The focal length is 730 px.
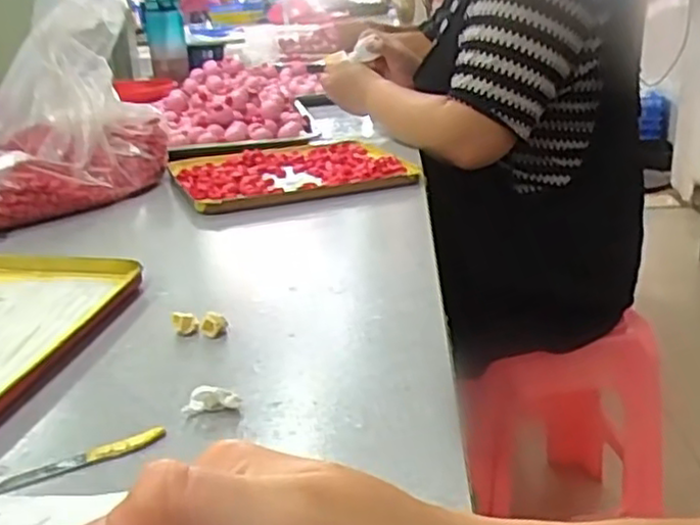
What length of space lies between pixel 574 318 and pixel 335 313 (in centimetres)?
65.1

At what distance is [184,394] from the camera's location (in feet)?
1.29

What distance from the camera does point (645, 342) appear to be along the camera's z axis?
1.07 metres

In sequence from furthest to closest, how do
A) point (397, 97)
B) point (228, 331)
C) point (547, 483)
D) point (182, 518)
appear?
point (547, 483) → point (397, 97) → point (228, 331) → point (182, 518)

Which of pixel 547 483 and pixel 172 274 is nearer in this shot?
pixel 172 274

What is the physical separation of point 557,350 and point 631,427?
0.21 metres

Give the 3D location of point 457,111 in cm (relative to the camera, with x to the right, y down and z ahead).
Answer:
(12.8, -17.9, 87.3)

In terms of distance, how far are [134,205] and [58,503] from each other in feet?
1.57

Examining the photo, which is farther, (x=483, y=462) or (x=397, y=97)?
(x=483, y=462)

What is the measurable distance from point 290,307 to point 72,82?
16.57 inches

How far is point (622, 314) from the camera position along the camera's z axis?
1048 mm

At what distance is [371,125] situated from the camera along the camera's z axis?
1.10 metres

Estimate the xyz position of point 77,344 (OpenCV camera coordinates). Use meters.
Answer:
(-0.163, 0.049, 0.439)

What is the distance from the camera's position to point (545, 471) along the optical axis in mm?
1427

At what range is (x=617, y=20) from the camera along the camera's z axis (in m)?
0.88

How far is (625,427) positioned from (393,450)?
2.973 feet

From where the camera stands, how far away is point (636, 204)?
1019mm

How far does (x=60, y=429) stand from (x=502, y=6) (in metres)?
0.68

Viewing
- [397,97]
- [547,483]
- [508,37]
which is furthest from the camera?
[547,483]

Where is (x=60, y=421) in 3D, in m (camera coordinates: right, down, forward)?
(-0.145, 0.080, 0.368)

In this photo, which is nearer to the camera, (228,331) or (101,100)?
(228,331)

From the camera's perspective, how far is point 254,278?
1.788 feet

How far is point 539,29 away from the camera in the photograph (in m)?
0.83
